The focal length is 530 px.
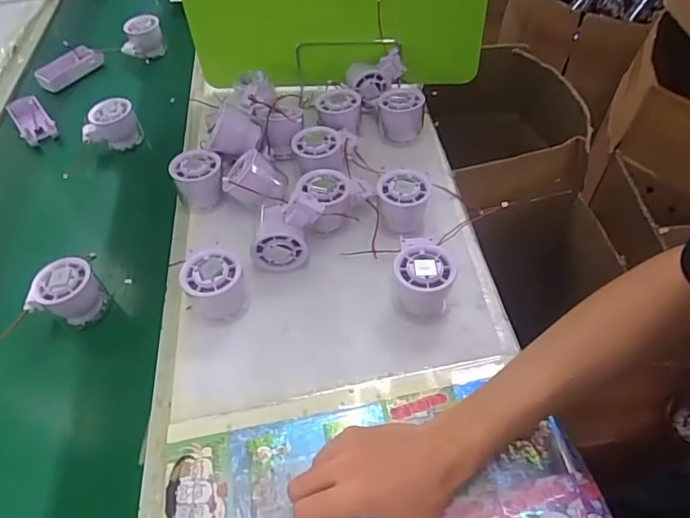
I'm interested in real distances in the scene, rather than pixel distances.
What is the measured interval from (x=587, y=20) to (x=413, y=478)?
1271mm

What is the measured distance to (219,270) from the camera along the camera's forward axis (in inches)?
19.87

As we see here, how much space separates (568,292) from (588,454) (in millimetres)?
263

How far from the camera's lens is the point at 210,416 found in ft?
1.534

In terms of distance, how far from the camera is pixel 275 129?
65.0 centimetres

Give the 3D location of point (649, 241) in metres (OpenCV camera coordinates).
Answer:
(0.628, -0.036, 1.085)

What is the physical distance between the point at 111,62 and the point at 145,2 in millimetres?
374

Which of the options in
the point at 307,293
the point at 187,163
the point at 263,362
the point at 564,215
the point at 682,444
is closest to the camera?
the point at 263,362

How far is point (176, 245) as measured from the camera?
0.630m

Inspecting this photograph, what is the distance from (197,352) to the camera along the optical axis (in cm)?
51.2

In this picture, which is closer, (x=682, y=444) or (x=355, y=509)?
(x=355, y=509)

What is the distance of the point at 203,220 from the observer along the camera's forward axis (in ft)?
2.028

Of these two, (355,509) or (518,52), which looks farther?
(518,52)

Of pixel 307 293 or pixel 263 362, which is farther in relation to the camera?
pixel 307 293

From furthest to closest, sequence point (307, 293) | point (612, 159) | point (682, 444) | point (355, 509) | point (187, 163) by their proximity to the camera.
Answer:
1. point (612, 159)
2. point (682, 444)
3. point (187, 163)
4. point (307, 293)
5. point (355, 509)

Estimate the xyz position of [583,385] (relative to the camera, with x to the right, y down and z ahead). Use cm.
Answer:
(18.0, 9.5, 39.7)

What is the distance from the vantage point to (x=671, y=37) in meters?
1.138

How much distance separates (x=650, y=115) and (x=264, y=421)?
91.5 cm

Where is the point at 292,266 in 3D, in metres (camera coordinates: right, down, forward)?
(-0.056, 0.008, 0.567)

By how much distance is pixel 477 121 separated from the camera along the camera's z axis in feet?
3.888

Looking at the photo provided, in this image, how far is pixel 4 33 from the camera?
1.044 metres

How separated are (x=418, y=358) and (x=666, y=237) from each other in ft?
2.425

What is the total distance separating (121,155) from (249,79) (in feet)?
0.711
